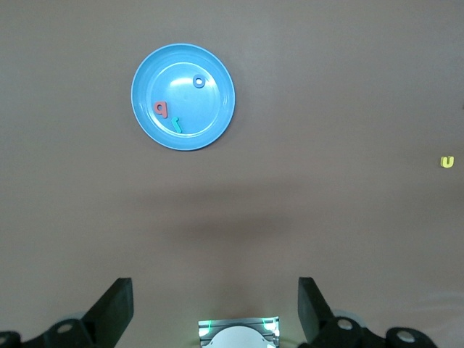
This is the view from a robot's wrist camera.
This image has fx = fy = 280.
What's the blue plate's width?
20 cm

How far into the scene is the blue plate, counting from the camera?
56 cm

